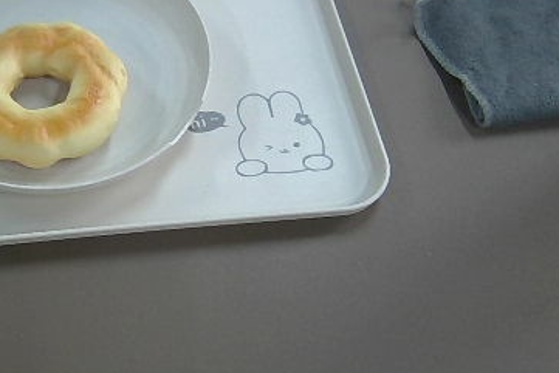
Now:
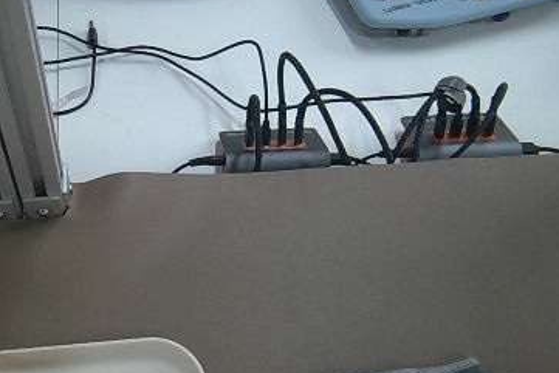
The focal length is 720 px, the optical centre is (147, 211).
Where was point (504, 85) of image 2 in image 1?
out of view
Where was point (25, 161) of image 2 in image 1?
out of view
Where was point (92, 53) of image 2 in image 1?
out of view
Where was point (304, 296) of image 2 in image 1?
out of view
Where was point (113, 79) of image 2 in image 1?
out of view
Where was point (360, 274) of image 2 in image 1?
out of view
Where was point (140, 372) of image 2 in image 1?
out of view
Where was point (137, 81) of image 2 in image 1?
out of view
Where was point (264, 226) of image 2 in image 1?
out of view
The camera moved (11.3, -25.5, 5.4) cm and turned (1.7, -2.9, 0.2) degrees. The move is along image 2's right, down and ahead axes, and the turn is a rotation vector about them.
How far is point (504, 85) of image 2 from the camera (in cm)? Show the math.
In image 1: out of view, so can't triangulate
Estimated depth ≈ 60.6 cm
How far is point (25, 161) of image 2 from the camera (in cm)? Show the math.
In image 1: out of view, so can't triangulate
Estimated depth ≈ 47.2 cm
